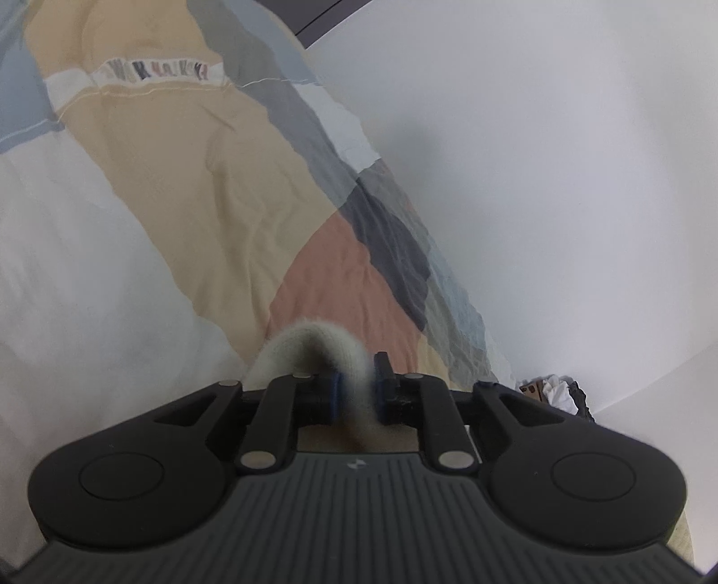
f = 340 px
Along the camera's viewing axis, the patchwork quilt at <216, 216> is 20.7 cm out.
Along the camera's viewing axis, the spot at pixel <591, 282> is 105.6 cm out.
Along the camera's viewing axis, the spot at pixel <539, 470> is 5.3 cm out.
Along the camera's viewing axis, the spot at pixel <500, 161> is 96.1 cm out.
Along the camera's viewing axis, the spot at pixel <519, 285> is 113.8 cm out.
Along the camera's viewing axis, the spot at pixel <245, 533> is 4.0 cm out.
